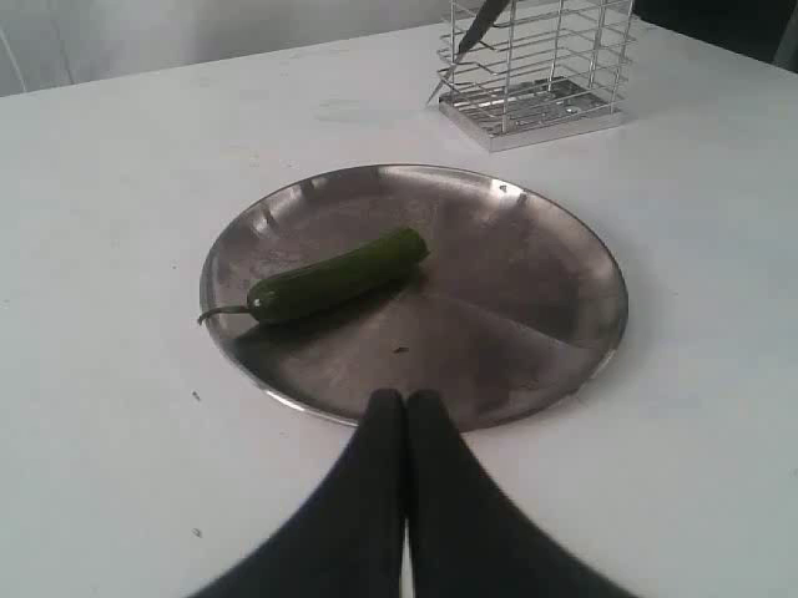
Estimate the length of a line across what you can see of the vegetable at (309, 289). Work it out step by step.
Real size ~ 11.9 cm
Edge pixels: (245, 314), (426, 246)
Size in pixels = sqrt((426 - 245)**2 + (314 - 246)**2) = 193 px
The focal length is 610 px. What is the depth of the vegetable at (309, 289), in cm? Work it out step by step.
Distance from the camera = focal length * real size / size in pixels = 610 * 11.9 / 193 = 37.6 cm
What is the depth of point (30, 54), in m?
0.68
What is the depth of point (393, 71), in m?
0.72
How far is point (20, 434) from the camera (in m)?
0.30
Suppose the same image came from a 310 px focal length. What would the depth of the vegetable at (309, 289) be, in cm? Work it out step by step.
Distance from the camera = focal length * real size / size in pixels = 310 * 11.9 / 193 = 19.1 cm
